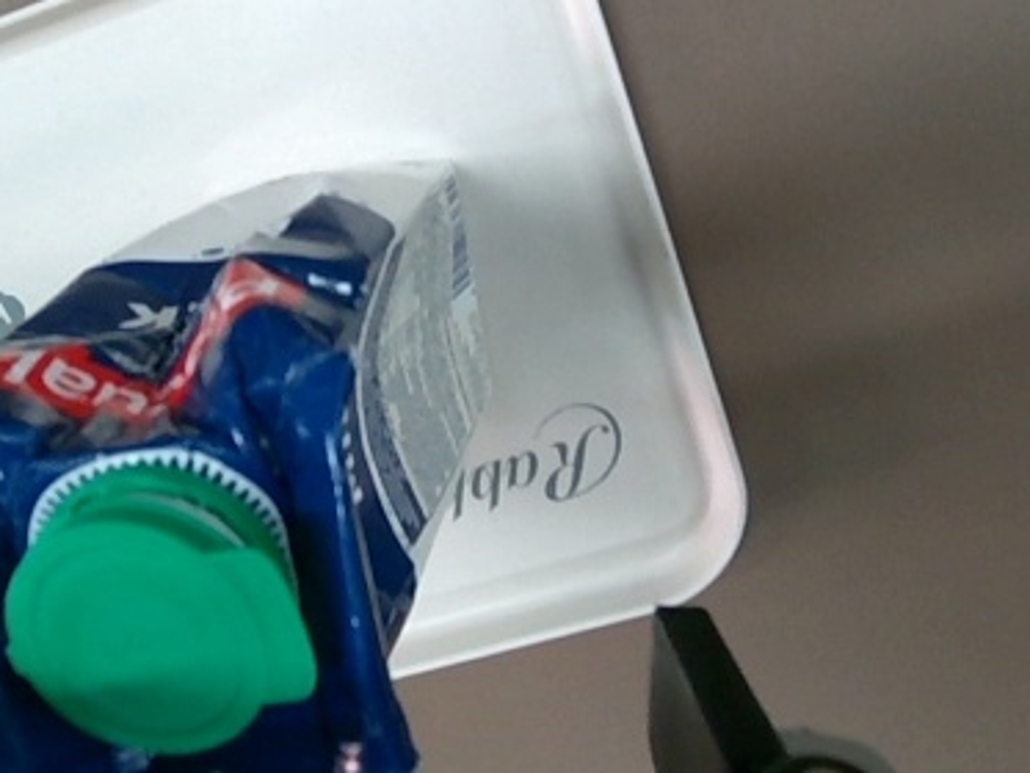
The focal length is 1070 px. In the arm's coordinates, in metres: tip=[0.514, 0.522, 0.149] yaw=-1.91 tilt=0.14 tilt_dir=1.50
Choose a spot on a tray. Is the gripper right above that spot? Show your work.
Tray: pixel (407, 12)
Where the gripper would land: (348, 633)
Error right in the image ≈ -0.008 m, ignoring height (the point only appears right of the landing spot because of the viewpoint)
Error up in the image ≈ 0.102 m
Image right, in the arm's axes = (cos(yaw), sin(yaw)) = (cos(-1.91), sin(-1.91)) = (-0.333, -0.943)
Image up, in the arm's axes = (-sin(yaw), cos(yaw)) = (0.943, -0.333)
Move = error right × image right + error up × image up = -0.008 × (-0.333, -0.943) + 0.102 × (0.943, -0.333) = (0.099, -0.026) m
New position = tip + move = (0.514, 0.522) + (0.099, -0.026) = (0.613, 0.496) m
Distance to move = √(0.099² + (-0.026)²) = 0.102 m
Lined up (within 0.02 m)? 0.102 ≥ 0.02, so no
